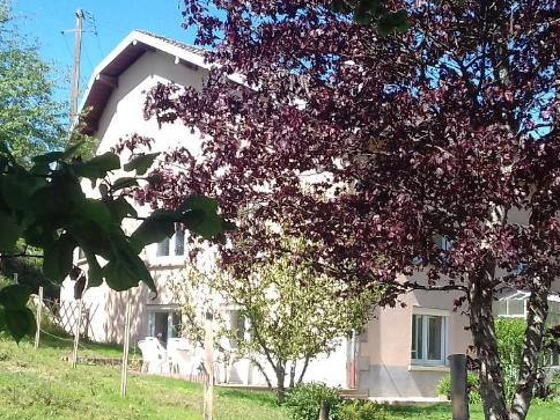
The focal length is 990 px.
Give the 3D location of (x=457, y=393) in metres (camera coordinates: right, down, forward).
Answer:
(1.19, 1.24, 6.81)

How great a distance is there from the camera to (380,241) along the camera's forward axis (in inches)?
417

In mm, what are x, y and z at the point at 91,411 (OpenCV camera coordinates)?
(-2804, 3005, 14632)

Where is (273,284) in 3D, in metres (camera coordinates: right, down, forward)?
(-0.13, 1.45, 19.50)

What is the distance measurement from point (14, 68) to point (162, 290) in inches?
350

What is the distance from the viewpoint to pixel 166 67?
27850mm

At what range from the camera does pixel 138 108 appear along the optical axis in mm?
28735

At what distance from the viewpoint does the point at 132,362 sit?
82.7ft

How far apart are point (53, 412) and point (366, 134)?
6496 mm

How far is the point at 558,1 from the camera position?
10722 millimetres

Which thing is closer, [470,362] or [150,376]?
[470,362]

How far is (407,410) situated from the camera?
72.7 ft

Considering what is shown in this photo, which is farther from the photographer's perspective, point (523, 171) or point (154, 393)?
point (154, 393)

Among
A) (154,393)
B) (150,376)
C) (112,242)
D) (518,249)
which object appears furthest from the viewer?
(150,376)

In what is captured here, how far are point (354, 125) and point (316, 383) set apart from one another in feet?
36.8

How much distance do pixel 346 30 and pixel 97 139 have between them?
20.4 m

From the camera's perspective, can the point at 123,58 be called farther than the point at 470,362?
Yes

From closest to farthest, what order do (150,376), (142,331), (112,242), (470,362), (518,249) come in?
(112,242) < (518,249) < (470,362) < (150,376) < (142,331)

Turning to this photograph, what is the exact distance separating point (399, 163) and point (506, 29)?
6.25 ft

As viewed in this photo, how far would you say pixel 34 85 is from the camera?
30.1 meters

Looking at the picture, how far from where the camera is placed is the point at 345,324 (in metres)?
19.7

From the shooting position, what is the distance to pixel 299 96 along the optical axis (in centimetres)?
1114

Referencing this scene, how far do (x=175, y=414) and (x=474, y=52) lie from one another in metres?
8.02
